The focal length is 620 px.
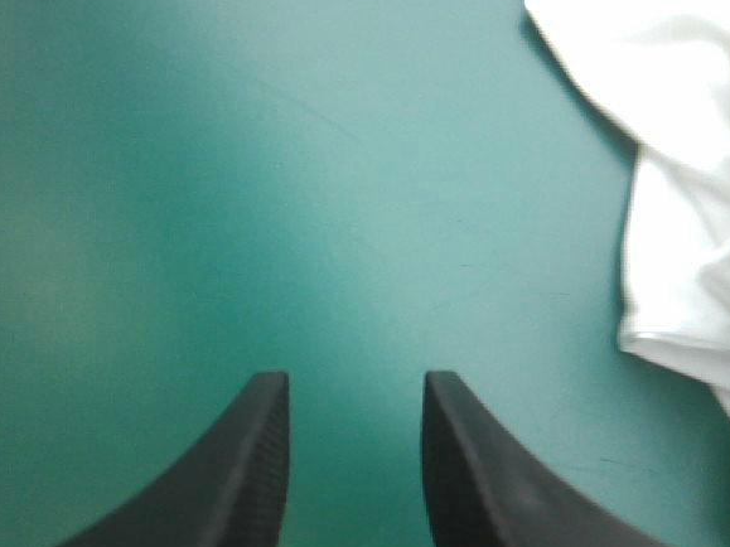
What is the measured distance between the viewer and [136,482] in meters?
0.29

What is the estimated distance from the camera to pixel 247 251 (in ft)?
1.03

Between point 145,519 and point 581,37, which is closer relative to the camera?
point 145,519

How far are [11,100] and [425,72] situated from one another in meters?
0.23

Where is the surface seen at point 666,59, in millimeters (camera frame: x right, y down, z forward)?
(147, -105, 307)

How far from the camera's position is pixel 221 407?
0.970ft

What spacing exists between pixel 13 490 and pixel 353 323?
176 mm

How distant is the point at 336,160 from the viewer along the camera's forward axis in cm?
32.2

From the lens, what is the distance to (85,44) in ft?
1.16

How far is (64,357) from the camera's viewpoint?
0.31 metres

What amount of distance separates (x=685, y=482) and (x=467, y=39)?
23.7 cm

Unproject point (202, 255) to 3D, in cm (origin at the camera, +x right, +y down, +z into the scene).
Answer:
(-8.3, -0.9, 31.5)

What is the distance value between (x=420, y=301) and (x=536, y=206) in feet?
0.24

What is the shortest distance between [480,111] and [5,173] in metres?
0.26

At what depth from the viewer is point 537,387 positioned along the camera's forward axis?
0.942 feet

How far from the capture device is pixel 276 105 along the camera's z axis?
0.33 metres

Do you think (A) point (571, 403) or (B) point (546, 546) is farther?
(A) point (571, 403)

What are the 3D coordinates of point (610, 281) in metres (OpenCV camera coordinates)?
(0.115, 0.004, 0.296)

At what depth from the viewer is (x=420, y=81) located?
33.0 cm

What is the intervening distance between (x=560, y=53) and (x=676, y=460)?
0.19 m
